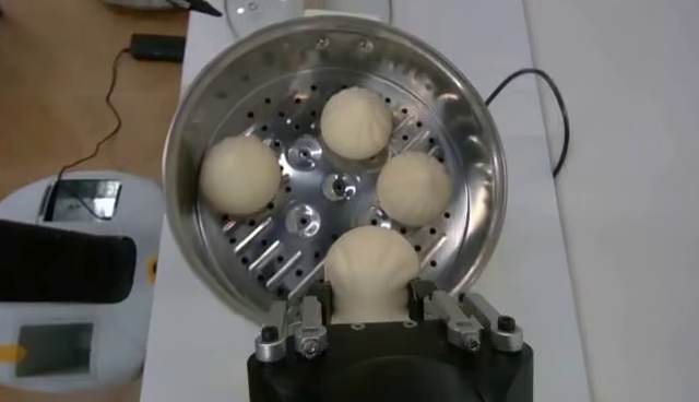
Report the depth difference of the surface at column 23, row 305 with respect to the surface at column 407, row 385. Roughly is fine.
About 747 millimeters.
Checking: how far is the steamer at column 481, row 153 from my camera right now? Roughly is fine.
About 329 millimeters.
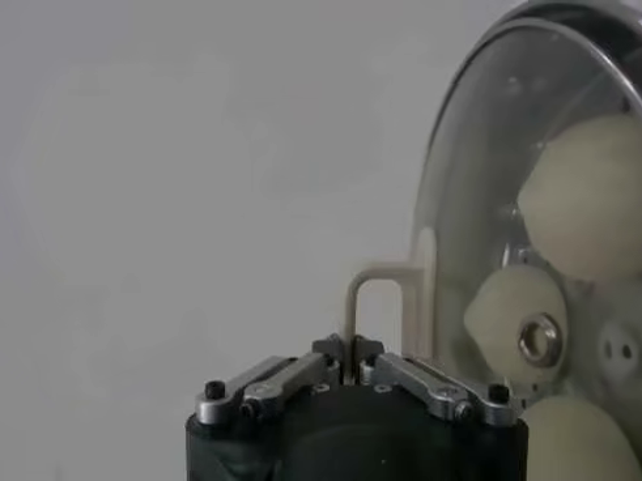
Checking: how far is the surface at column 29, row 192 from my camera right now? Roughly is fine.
About 535 millimeters.
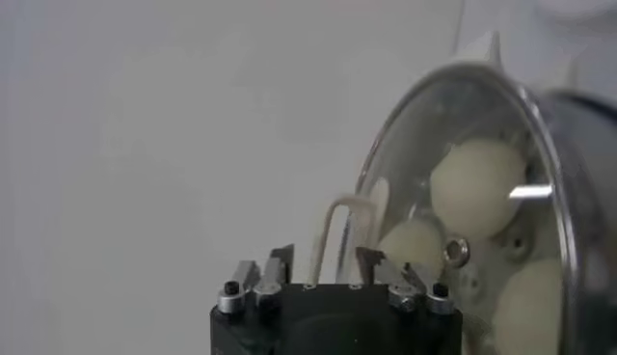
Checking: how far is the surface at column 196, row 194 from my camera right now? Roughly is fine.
About 547 millimeters.
